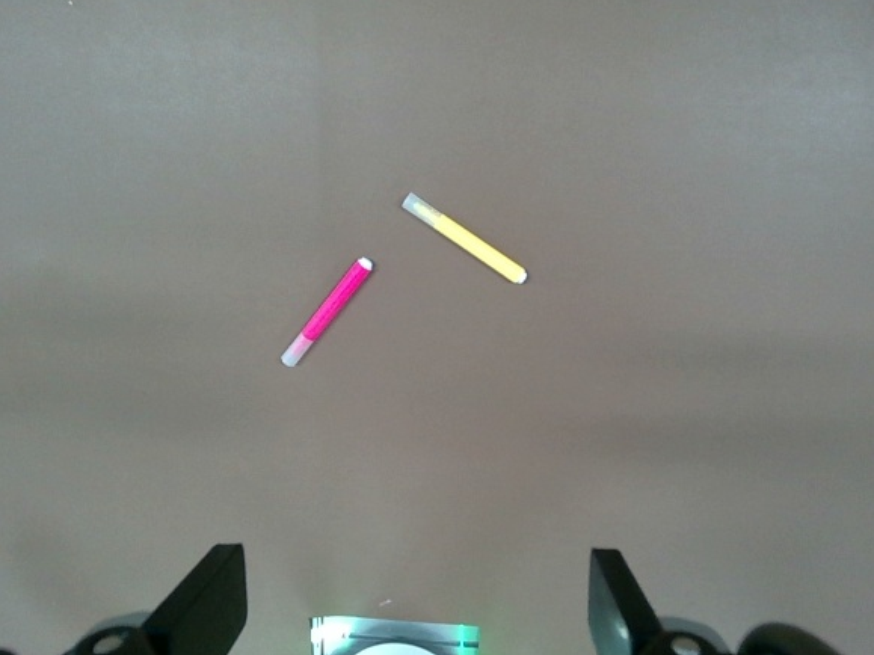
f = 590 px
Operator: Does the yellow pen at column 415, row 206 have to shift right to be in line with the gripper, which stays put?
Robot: yes
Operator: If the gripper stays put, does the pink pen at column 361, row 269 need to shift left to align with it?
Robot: no
